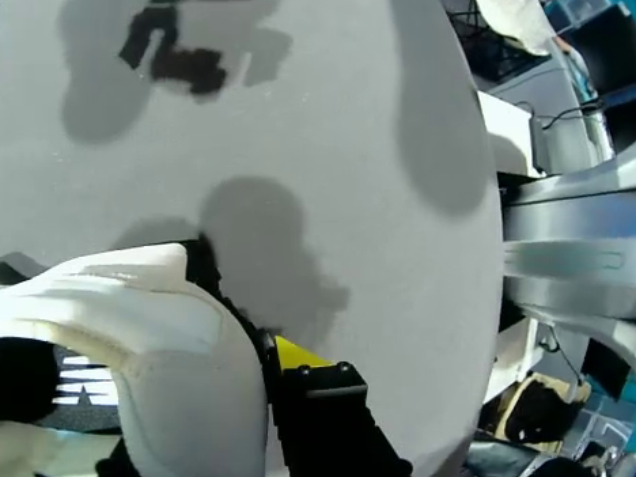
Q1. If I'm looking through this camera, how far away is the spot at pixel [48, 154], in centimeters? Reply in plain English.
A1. The camera sees the spot at pixel [48, 154] at a depth of 14 centimeters.

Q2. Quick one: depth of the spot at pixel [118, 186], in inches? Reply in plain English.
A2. Measured from the camera, the spot at pixel [118, 186] is 6 inches away.

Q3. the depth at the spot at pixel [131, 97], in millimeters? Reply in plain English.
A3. In this image, the depth of the spot at pixel [131, 97] is roughly 159 millimeters.

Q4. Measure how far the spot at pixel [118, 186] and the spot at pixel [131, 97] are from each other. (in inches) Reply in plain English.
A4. The direct distance between the spot at pixel [118, 186] and the spot at pixel [131, 97] works out to 3 inches.

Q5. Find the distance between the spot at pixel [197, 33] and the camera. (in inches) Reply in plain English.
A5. Looking through the camera, the spot at pixel [197, 33] is about 7 inches away.

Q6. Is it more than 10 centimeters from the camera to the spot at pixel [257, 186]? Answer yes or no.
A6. yes

